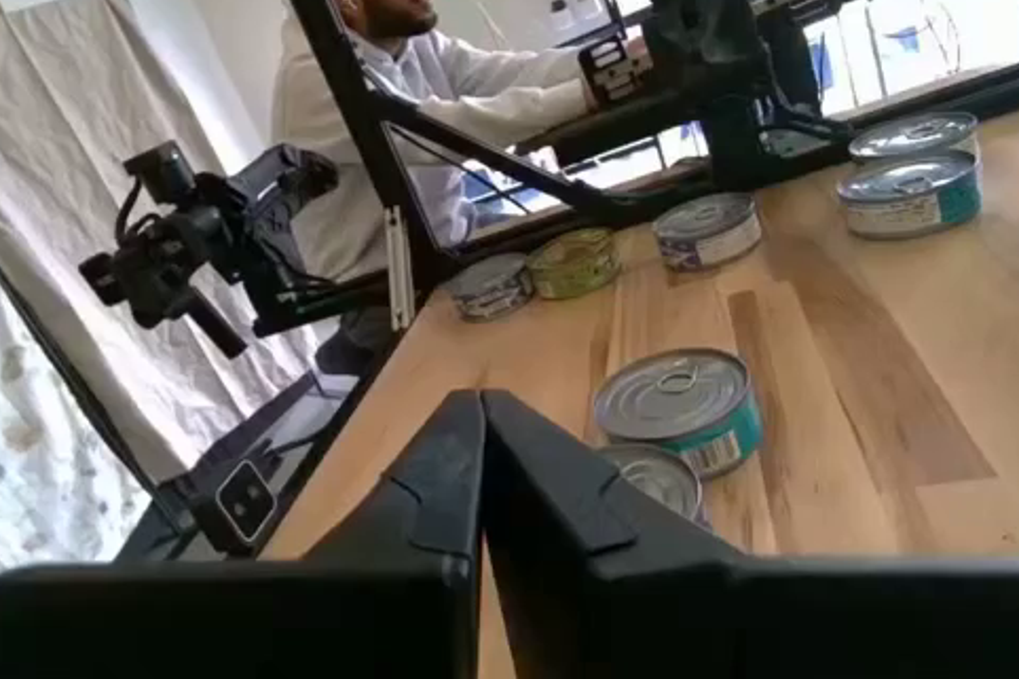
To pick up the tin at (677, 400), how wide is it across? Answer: Around 8.4 cm
